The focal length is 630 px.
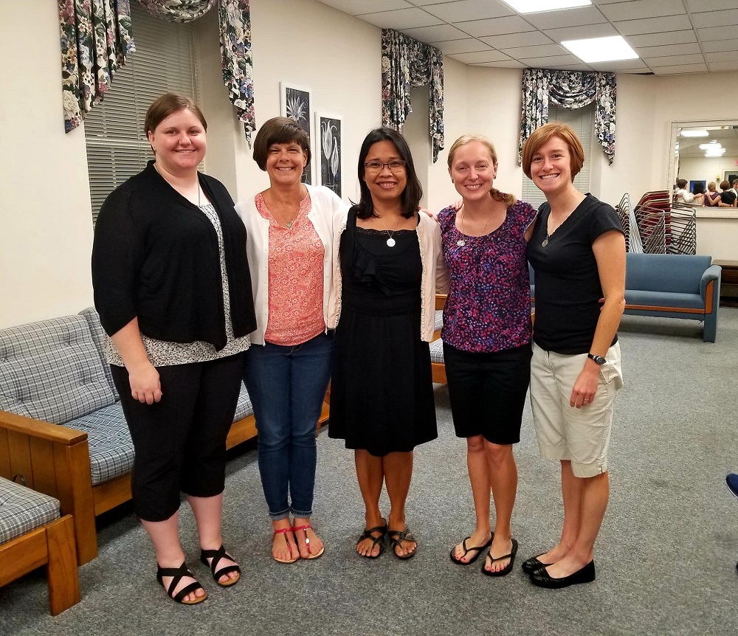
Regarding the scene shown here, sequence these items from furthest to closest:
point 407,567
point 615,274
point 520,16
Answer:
point 520,16 > point 407,567 > point 615,274

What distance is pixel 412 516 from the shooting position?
2600mm

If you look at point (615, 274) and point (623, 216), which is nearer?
point (615, 274)

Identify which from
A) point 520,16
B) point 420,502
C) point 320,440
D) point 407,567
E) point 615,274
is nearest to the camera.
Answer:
point 615,274

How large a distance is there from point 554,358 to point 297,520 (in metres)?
1.13

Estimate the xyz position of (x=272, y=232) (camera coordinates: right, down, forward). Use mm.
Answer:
(-318, -281, 2064)

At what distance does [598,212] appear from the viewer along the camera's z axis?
5.98 feet

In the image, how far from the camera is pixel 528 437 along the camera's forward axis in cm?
355

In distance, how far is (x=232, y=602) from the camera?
2043 mm

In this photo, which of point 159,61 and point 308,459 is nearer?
point 308,459

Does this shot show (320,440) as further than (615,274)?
Yes

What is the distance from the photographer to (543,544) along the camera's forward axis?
7.78 feet

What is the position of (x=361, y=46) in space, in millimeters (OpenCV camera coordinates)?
(-61, -2358, 5430)

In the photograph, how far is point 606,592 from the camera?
6.81 feet

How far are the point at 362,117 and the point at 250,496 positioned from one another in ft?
12.3

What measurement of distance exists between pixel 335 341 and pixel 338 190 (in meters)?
3.28

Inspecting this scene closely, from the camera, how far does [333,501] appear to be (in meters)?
2.73

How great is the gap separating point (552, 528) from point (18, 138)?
2854mm

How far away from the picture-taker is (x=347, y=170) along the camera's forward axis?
17.6 feet

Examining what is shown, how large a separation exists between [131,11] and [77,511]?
284 cm

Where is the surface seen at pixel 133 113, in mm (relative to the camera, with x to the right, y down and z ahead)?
(-1386, -1199, 3680)

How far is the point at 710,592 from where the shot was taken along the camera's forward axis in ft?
6.84

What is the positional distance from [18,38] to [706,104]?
7898 millimetres
